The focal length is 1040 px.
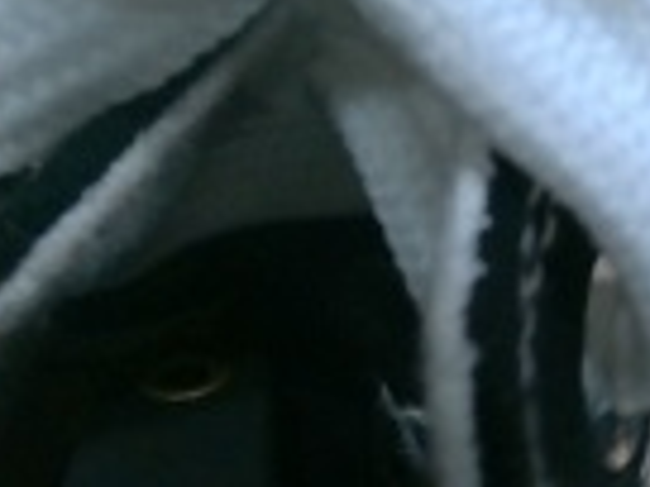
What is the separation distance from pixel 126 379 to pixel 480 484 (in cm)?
2.6

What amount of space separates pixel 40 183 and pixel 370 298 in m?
0.025

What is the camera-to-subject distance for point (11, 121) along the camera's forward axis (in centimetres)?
7.3

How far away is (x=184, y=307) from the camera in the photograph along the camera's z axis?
8.3 centimetres

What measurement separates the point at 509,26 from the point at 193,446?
3.4 centimetres

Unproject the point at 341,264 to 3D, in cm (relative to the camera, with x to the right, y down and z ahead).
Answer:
(0.2, 0.2, 8.2)

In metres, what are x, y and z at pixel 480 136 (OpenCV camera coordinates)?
(0.010, -0.007, 0.067)

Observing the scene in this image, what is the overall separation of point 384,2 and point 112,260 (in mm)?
30

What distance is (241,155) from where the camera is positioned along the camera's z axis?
0.080 meters

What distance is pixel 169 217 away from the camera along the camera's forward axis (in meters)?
0.081

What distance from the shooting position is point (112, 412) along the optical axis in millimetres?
73

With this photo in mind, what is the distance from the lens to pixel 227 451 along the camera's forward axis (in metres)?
0.069

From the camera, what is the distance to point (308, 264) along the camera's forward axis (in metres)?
0.083

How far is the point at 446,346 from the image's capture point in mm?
73

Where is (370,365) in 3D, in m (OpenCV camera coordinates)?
(0.004, 0.009, 0.082)

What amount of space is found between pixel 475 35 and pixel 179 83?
0.022 m

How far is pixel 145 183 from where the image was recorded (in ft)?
0.255

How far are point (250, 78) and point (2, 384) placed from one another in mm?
30
